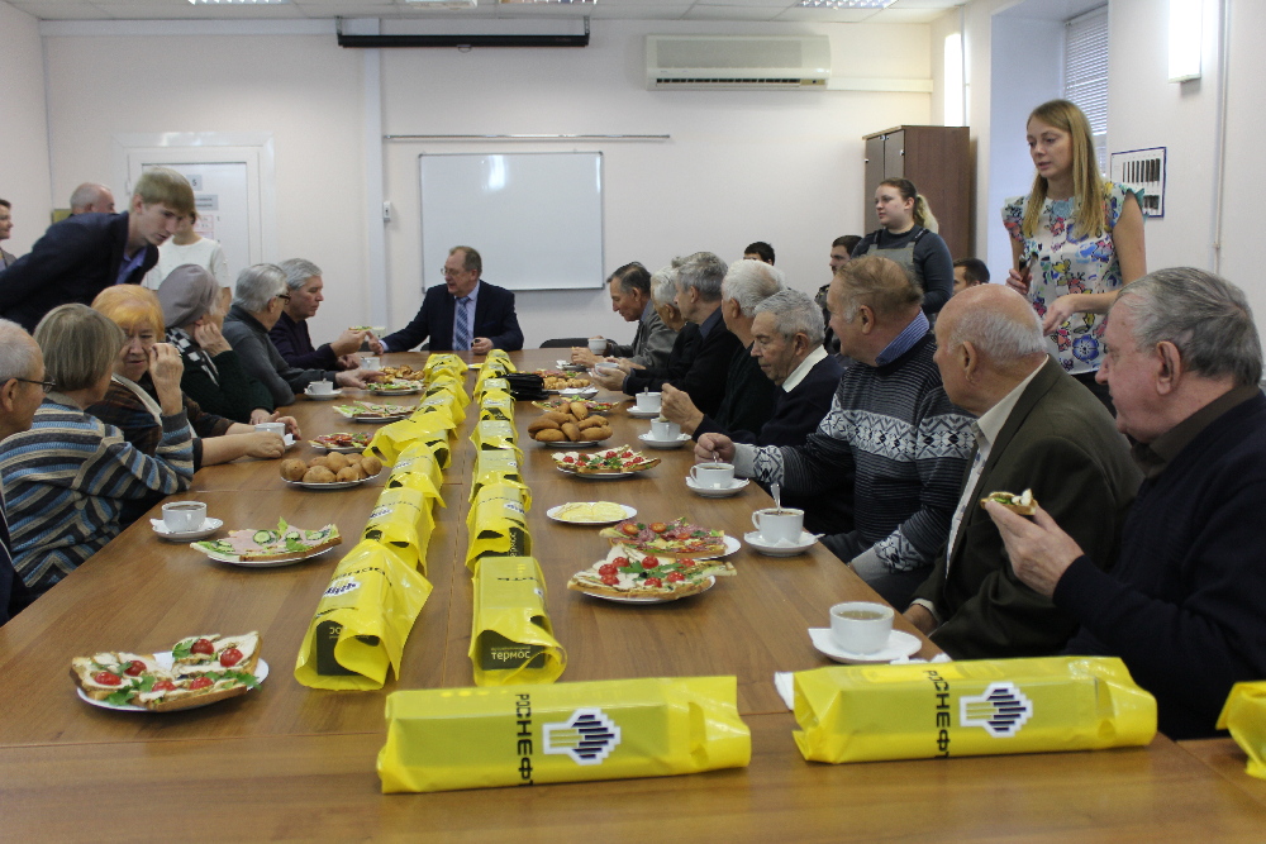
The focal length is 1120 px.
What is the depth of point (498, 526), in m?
1.995
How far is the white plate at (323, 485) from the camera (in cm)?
288.5
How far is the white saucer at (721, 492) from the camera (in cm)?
275.1
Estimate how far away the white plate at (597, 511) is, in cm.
251.0
